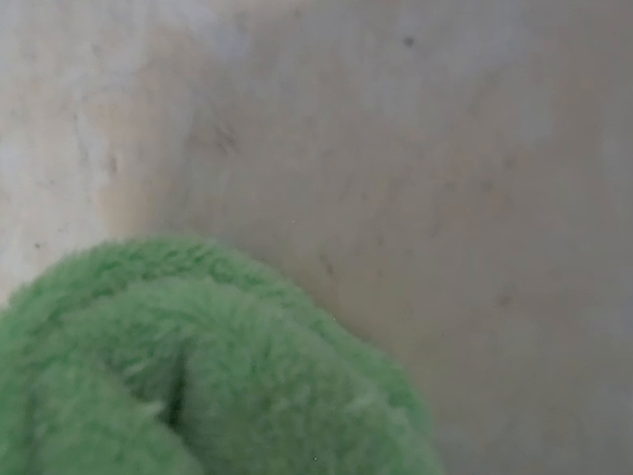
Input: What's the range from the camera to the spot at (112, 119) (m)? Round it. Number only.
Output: 0.09
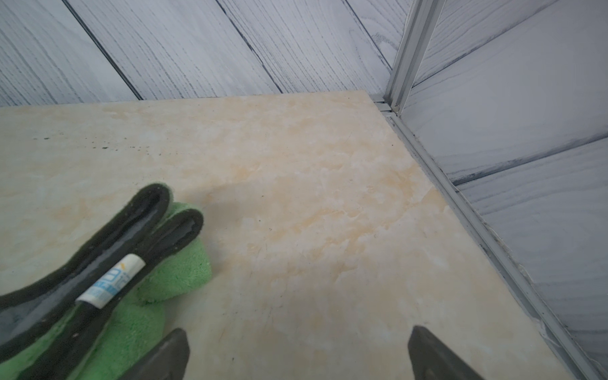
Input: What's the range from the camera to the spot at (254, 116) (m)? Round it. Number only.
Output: 0.33
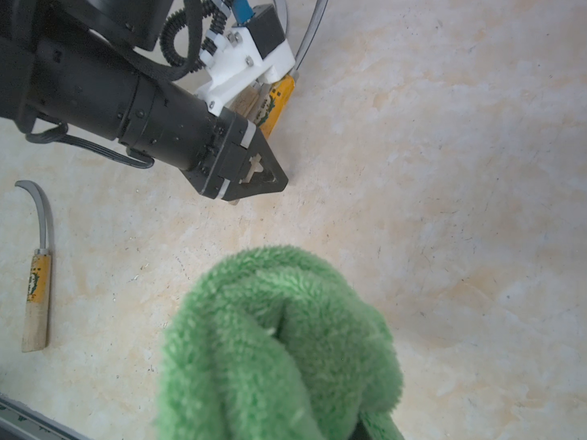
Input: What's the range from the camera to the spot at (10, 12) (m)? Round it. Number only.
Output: 0.13
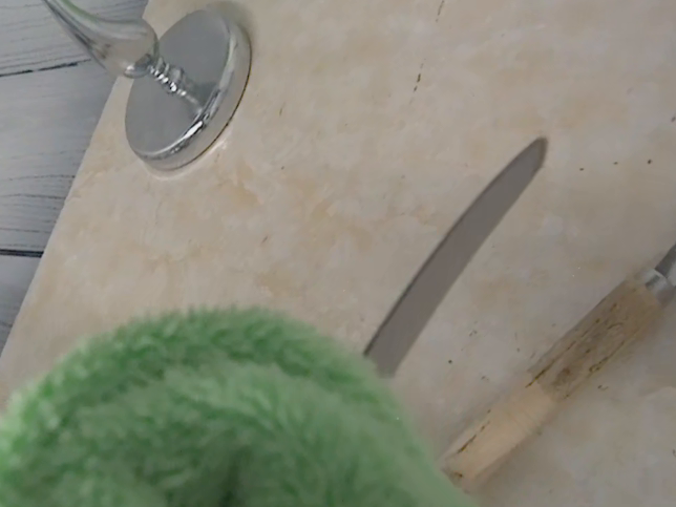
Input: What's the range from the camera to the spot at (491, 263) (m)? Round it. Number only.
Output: 0.41
